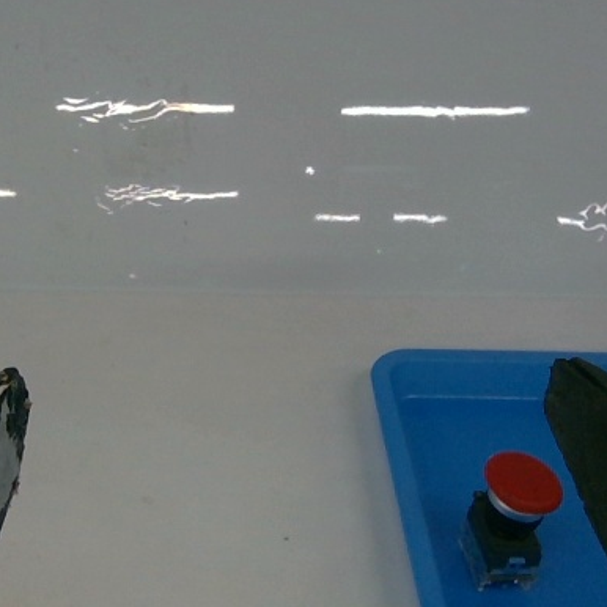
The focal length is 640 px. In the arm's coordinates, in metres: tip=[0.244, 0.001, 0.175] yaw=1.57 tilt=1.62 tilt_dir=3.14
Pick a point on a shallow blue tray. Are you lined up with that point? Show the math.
Shallow blue tray: pixel (452, 406)
Spot straight below the gripper: below the image
Offset right in the image ≈ 0.153 m
Offset up in the image ≈ 0.292 m
Image right, in the arm's axes = (cos(yaw), sin(yaw)) = (cos(1.57), sin(1.57)) = (0.001, 1.000)
Image up, in the arm's axes = (-sin(yaw), cos(yaw)) = (-1.000, 0.001)
Move = offset right · image right + offset up · image up = 0.153 · (0.001, 1.000) + 0.292 · (-1.000, 0.001) = (-0.292, 0.153) m
Goal = tip + move = (0.244, 0.001) + (-0.292, 0.153) = (-0.048, 0.154) m
Distance to move = √((-0.292)² + 0.153²) = 0.330 m
Lined up (within 0.02 m)? 0.330 ≥ 0.02, so no
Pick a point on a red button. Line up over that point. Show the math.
Red button: pixel (526, 485)
Spot straight below the gripper: below the image
Offset right in the image ≈ 0.140 m
Offset up in the image ≈ 0.155 m
Image right, in the arm's axes = (cos(yaw), sin(yaw)) = (cos(1.57), sin(1.57)) = (0.001, 1.000)
Image up, in the arm's axes = (-sin(yaw), cos(yaw)) = (-1.000, 0.001)
Move = offset right · image right + offset up · image up = 0.140 · (0.001, 1.000) + 0.155 · (-1.000, 0.001) = (-0.155, 0.140) m
Goal = tip + move = (0.244, 0.001) + (-0.155, 0.140) = (0.089, 0.141) m
Distance to move = √((-0.155)² + 0.140²) = 0.209 m
Already lined up (within 0.02 m)? 0.209 ≥ 0.02, so no
